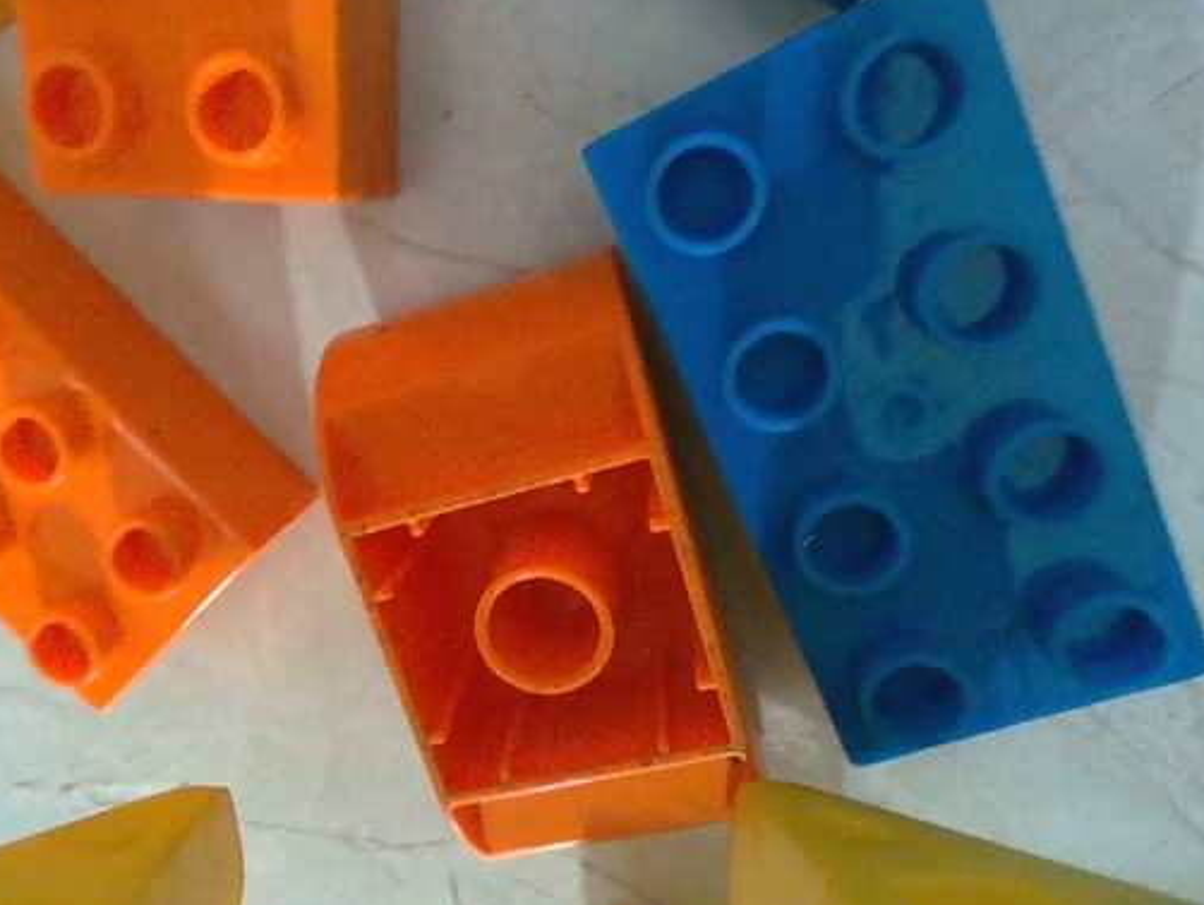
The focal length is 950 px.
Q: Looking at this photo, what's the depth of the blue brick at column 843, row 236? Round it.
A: 8 cm
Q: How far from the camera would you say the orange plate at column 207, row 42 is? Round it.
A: 8 cm
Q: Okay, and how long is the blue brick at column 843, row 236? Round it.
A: 6 cm
